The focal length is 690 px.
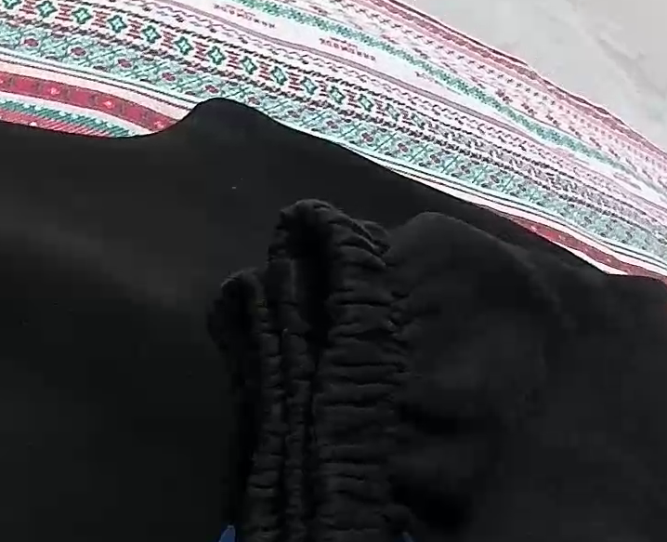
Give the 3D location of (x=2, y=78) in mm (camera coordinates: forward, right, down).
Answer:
(238, -126, -79)

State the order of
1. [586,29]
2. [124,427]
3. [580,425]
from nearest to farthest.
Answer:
[124,427] → [580,425] → [586,29]

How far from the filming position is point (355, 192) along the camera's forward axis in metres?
0.266

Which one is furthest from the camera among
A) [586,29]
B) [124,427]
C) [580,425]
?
[586,29]

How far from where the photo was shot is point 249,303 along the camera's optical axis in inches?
6.54

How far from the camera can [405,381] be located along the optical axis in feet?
0.525

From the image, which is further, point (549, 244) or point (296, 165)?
point (549, 244)

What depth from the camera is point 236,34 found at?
35.8 centimetres

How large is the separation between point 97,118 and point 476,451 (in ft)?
0.594

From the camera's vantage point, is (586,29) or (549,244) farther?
(586,29)

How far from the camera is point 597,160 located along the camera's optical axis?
0.539 m

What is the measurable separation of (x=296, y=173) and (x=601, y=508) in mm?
162

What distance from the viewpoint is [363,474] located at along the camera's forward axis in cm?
14.1

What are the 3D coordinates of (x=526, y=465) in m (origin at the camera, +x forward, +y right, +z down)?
(0.207, 0.062, 0.060)

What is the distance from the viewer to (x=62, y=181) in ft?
0.621

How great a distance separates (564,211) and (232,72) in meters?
0.222

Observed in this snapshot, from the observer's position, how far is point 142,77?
0.935 ft

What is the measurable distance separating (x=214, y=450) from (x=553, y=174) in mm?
362

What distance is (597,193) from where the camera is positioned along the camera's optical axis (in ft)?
1.548

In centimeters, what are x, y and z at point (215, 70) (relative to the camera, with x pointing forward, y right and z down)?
(32.1, -5.6, -9.8)

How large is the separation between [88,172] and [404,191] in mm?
135

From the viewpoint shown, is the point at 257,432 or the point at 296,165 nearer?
the point at 257,432

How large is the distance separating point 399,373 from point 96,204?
9.8 cm
